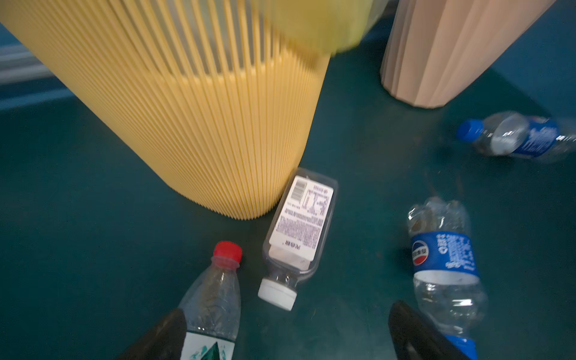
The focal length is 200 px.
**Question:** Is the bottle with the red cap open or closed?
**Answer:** It is closed, with its cap on.

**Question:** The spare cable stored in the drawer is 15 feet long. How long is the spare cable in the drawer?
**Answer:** The spare cable is 15 feet long.

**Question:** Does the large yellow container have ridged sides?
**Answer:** Yes, it does.

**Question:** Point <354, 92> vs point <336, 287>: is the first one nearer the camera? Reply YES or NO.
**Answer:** NO.

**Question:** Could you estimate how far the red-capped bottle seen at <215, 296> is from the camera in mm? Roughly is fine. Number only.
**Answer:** 192

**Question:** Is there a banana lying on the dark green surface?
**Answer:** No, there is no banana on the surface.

